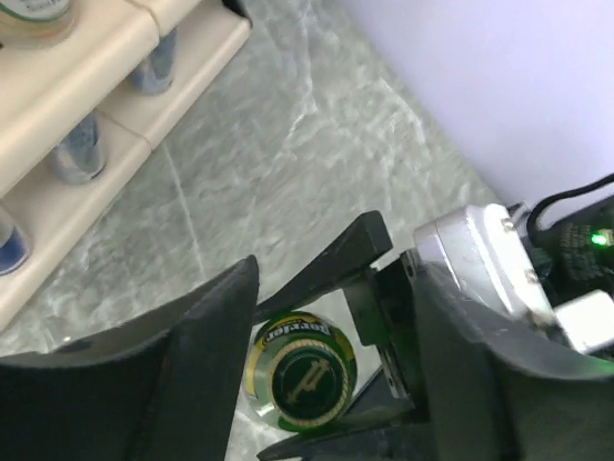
How far ahead of the fingertips, along the approach axis, is the silver-and-blue can at [78, 160]?
A) 36.4 cm B) 20.8 cm
Answer: B
From the wrist camera view, is the silver-and-blue can at [78, 160] on the gripper's left side?
A) Yes B) No
Answer: A
Could you tell me how far to the left or right the bottle at [300, 380] is from the fingers?
A) 2.1 cm right B) 2.1 cm left
Answer: B
